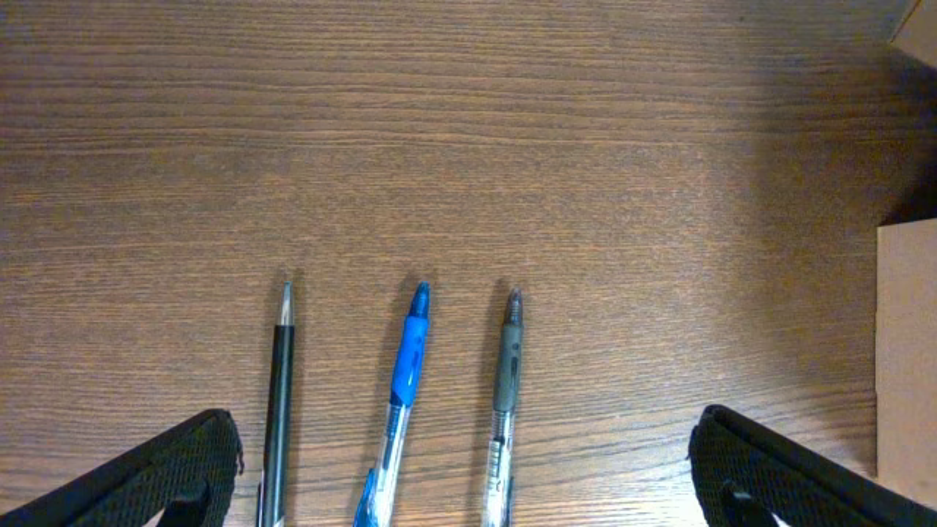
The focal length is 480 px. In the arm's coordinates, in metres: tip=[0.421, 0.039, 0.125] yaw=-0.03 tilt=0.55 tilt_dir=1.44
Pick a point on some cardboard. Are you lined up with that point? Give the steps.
Cardboard: at (905, 316)
Going straight down, the gripper lands at: (448, 359)
Error right in the image ≈ 0.226 m
Error up in the image ≈ 0.023 m
Image right, in the arm's axes = (cos(yaw), sin(yaw)) = (cos(-0.03), sin(-0.03)) = (1.000, -0.030)
Image up, in the arm's axes = (-sin(yaw), cos(yaw)) = (0.030, 1.000)
Move = error right × image right + error up × image up = 0.226 × (1.000, -0.030) + 0.023 × (0.030, 1.000) = (0.227, 0.016) m
Goal = tip + move = (0.421, 0.039) + (0.227, 0.016) = (0.648, 0.055) m
Length of the move = √(0.227² + 0.016²) = 0.228 m
Lined up (within 0.02 m)? 0.228 ≥ 0.02, so no
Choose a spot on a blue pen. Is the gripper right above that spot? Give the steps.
Blue pen: at (375, 505)
Going straight down, the gripper lands at: (448, 359)
Error right in the image ≈ -0.033 m
Error up in the image ≈ -0.066 m
Image right, in the arm's axes = (cos(yaw), sin(yaw)) = (cos(-0.03), sin(-0.03)) = (1.000, -0.030)
Image up, in the arm's axes = (-sin(yaw), cos(yaw)) = (0.030, 1.000)
Move = error right × image right + error up × image up = -0.033 × (1.000, -0.030) + (-0.066) × (0.030, 1.000) = (-0.035, -0.065) m
Goal = tip + move = (0.421, 0.039) + (-0.035, -0.065) = (0.386, -0.026) m
Length of the move = √((-0.035)² + (-0.065)²) = 0.074 m
Lined up (within 0.02 m)? 0.074 ≥ 0.02, so no
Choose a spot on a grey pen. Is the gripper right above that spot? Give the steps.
Grey pen: at (499, 482)
Going straight down, the gripper lands at: (448, 359)
Error right in the image ≈ 0.025 m
Error up in the image ≈ -0.056 m
Image right, in the arm's axes = (cos(yaw), sin(yaw)) = (cos(-0.03), sin(-0.03)) = (1.000, -0.030)
Image up, in the arm's axes = (-sin(yaw), cos(yaw)) = (0.030, 1.000)
Move = error right × image right + error up × image up = 0.025 × (1.000, -0.030) + (-0.056) × (0.030, 1.000) = (0.023, -0.057) m
Goal = tip + move = (0.421, 0.039) + (0.023, -0.057) = (0.444, -0.018) m
Length of the move = √(0.023² + (-0.057)²) = 0.061 m
Lined up (within 0.02 m)? 0.061 ≥ 0.02, so no
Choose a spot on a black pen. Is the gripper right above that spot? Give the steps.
Black pen: at (271, 492)
Going straight down, the gripper lands at: (448, 359)
Error right in the image ≈ -0.079 m
Error up in the image ≈ -0.059 m
Image right, in the arm's axes = (cos(yaw), sin(yaw)) = (cos(-0.03), sin(-0.03)) = (1.000, -0.030)
Image up, in the arm's axes = (-sin(yaw), cos(yaw)) = (0.030, 1.000)
Move = error right × image right + error up × image up = -0.079 × (1.000, -0.030) + (-0.059) × (0.030, 1.000) = (-0.081, -0.057) m
Goal = tip + move = (0.421, 0.039) + (-0.081, -0.057) = (0.340, -0.018) m
Length of the move = √((-0.081)² + (-0.057)²) = 0.099 m
Lined up (within 0.02 m)? 0.099 ≥ 0.02, so no
